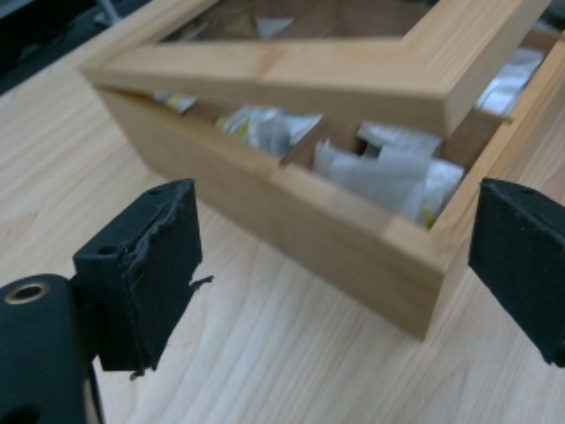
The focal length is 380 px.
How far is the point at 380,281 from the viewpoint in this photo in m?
0.165

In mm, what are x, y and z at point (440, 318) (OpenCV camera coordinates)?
(80, 54, 187)

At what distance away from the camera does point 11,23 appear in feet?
6.039

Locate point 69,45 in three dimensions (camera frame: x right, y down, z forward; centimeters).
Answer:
(-101.8, -80.3, 191.1)

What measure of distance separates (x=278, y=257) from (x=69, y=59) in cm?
36.0

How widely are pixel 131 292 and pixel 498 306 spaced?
17.9 cm

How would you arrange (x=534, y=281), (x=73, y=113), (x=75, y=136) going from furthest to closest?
(x=73, y=113) → (x=75, y=136) → (x=534, y=281)

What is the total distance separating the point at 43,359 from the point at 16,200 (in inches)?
11.91

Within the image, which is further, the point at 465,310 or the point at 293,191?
the point at 465,310

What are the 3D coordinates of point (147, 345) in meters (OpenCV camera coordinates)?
(-0.027, 0.027, 0.078)

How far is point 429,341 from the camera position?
0.597 ft

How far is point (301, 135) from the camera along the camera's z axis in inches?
7.71

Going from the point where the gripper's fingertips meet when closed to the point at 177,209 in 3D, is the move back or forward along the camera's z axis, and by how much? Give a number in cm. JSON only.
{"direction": "back", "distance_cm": 1.7}

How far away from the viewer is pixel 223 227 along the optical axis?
0.820 ft

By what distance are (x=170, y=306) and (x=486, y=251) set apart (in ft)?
0.260

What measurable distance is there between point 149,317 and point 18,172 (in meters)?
0.314

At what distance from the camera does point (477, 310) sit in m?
0.186

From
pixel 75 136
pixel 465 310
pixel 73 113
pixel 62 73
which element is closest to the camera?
pixel 465 310

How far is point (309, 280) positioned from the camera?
215 mm

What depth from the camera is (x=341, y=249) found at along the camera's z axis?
0.168 meters

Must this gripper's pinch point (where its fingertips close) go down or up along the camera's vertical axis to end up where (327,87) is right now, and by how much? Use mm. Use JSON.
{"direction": "up", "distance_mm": 40}

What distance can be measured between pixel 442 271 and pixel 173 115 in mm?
153

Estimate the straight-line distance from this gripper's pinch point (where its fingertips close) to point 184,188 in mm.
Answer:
45

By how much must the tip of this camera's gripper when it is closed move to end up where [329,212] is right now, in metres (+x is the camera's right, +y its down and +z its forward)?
(0.001, -0.002, 0.041)

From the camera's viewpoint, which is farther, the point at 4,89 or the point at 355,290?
the point at 4,89

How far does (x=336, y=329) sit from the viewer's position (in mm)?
195
